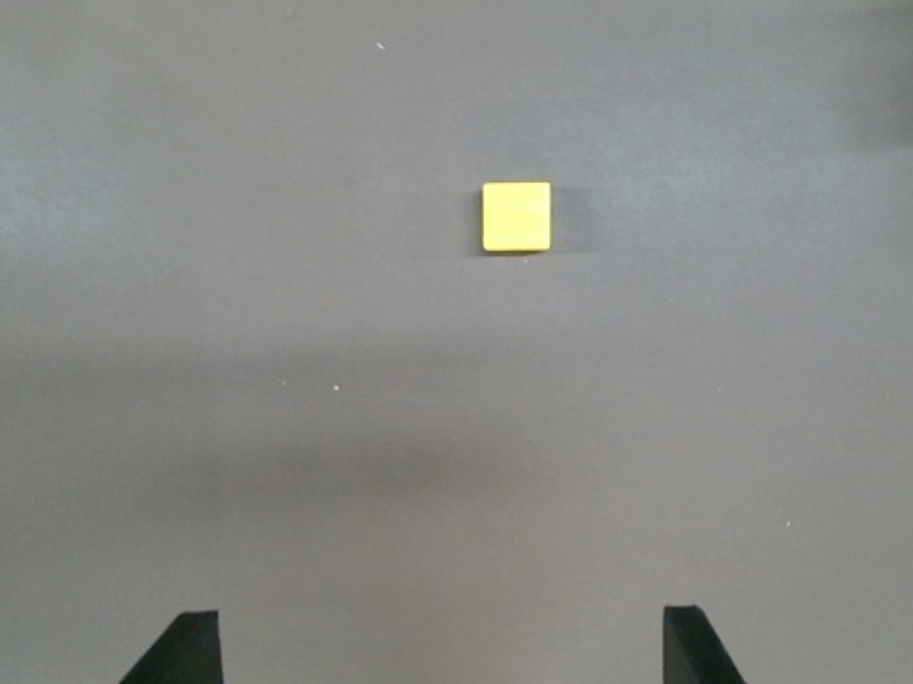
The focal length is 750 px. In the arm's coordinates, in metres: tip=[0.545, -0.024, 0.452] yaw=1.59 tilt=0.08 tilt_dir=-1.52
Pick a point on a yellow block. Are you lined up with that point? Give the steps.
Yellow block: at (515, 205)
Where the gripper would land: (515, 355)
Offset right in the picture ≈ 0.002 m
Offset up in the picture ≈ 0.118 m
Picture right, in the arm's axes = (cos(yaw), sin(yaw)) = (cos(1.59), sin(1.59)) = (-0.019, 1.000)
Picture up, in the arm's axes = (-sin(yaw), cos(yaw)) = (-1.000, -0.019)
Move = offset right * picture right + offset up * picture up = 0.002 * (-0.019, 1.000) + 0.118 * (-1.000, -0.019) = (-0.118, 0.000) m
New position = tip + move = (0.545, -0.024) + (-0.118, 0.000) = (0.427, -0.024) m
Length of the move = sqrt((-0.118)^2 + 0.000^2) = 0.118 m
Lined up (within 0.02 m)? 0.118 >= 0.02, so no
